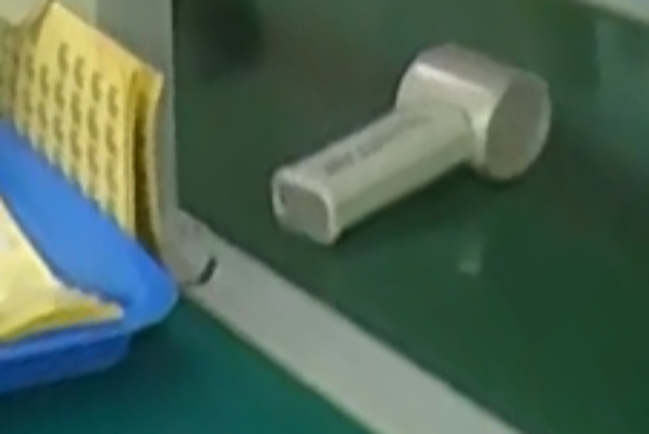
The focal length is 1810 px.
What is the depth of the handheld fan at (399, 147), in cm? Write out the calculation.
Edges: (271, 185), (548, 86)
Physical size ~ 14.3 cm
Size in pixels = sqrt((548 - 271)**2 + (185 - 86)**2) = 294 px
Distance from the camera = focal length * physical size / size in pixels = 1810 * 14.3 / 294 = 88.0 cm
